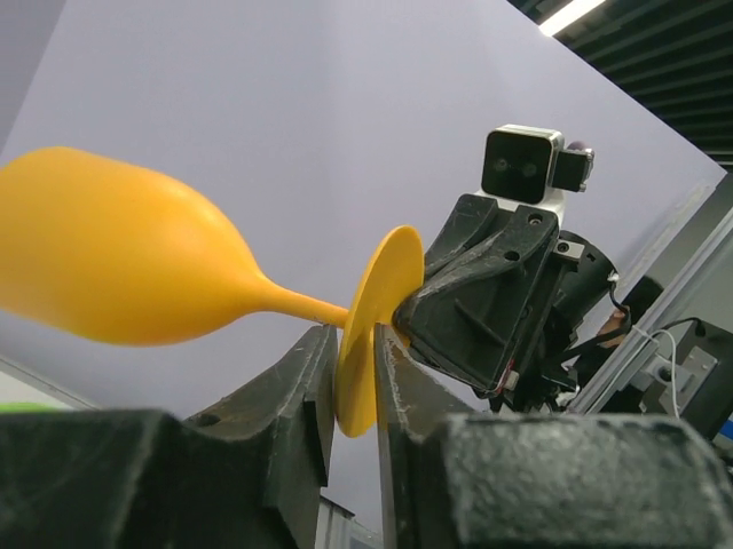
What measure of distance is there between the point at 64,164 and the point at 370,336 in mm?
146

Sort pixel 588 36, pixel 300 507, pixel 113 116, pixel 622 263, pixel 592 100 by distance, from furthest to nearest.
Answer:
1. pixel 588 36
2. pixel 622 263
3. pixel 592 100
4. pixel 113 116
5. pixel 300 507

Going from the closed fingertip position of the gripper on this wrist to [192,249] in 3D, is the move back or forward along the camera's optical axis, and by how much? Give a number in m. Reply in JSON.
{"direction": "forward", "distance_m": 0.024}

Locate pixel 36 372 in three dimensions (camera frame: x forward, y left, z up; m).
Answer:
(0.772, 0.584, -0.163)

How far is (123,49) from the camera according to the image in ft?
2.214

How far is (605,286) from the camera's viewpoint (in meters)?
0.315

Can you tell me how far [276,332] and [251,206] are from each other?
0.222 metres

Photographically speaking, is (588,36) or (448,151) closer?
(448,151)

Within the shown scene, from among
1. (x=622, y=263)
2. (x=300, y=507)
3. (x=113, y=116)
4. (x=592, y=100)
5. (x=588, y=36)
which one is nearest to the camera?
(x=300, y=507)

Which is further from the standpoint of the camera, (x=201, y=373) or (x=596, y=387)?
(x=201, y=373)

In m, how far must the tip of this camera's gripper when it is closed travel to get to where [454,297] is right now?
0.064

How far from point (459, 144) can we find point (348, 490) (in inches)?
26.46

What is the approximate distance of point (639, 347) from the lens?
0.726 m

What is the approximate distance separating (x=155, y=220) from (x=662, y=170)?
2.915 feet

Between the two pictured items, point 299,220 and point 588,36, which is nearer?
point 299,220

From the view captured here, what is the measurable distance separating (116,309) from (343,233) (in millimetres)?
617

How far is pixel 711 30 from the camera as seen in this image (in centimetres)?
239.4

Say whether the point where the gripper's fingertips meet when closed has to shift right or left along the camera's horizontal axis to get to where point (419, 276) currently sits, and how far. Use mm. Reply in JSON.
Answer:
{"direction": "right", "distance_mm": 25}

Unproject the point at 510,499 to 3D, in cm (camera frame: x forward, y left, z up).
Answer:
(3.0, -0.9, -1.5)

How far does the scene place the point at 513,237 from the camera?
23.7 cm

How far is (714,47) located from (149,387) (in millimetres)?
3257

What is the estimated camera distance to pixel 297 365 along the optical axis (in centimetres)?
10.1

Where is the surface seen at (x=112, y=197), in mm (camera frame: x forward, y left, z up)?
(175, 102, 32)

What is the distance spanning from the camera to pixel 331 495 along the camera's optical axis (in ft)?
2.840

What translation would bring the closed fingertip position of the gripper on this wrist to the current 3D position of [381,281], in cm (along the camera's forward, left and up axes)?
(0.3, -0.8, 1.5)

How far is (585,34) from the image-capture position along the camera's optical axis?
3050 mm

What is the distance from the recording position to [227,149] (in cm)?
72.5
